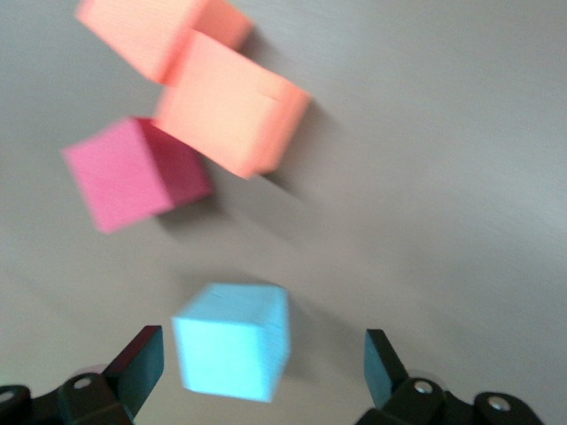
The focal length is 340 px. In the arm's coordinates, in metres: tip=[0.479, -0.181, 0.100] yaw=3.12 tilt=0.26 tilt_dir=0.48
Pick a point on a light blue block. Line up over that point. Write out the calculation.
Light blue block: pixel (234, 341)
Spot straight below the gripper: (304, 267)
Error right in the picture ≈ -0.037 m
Error up in the picture ≈ -0.032 m
Picture right, in the arm's axes = (cos(yaw), sin(yaw)) = (cos(3.12), sin(3.12)) = (-1.000, 0.022)
Picture up, in the arm's axes = (-sin(yaw), cos(yaw)) = (-0.022, -1.000)
Move = error right · picture right + error up · picture up = -0.037 · (-1.000, 0.022) + (-0.032) · (-0.022, -1.000) = (0.038, 0.031) m
Goal = tip + move = (0.479, -0.181) + (0.038, 0.031) = (0.517, -0.150) m
Distance to move = √(0.038² + 0.031²) = 0.049 m
Lined up before the move (within 0.02 m)? 0.049 ≥ 0.02, so no
